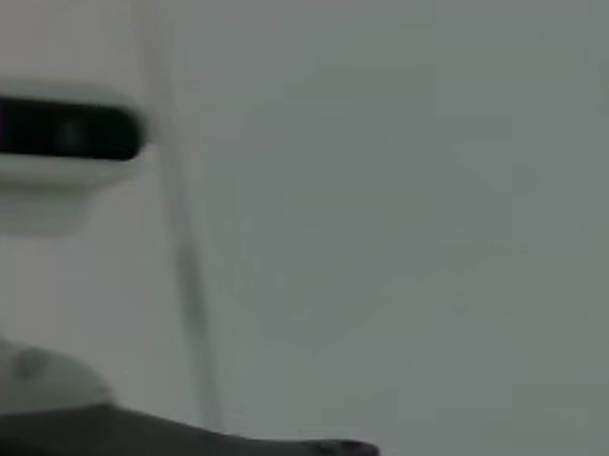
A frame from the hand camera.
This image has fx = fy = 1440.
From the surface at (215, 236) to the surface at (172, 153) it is 1.9 inches.
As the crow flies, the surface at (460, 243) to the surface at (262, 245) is 4.3 inches.
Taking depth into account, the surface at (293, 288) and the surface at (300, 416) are 2.8 inches apart.
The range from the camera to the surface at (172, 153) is 30.0 inches.
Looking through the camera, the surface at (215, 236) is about 30.4 inches away.
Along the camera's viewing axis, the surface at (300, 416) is 31.1 inches out.
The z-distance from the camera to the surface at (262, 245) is 30.6 inches.
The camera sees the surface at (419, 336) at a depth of 31.3 inches.
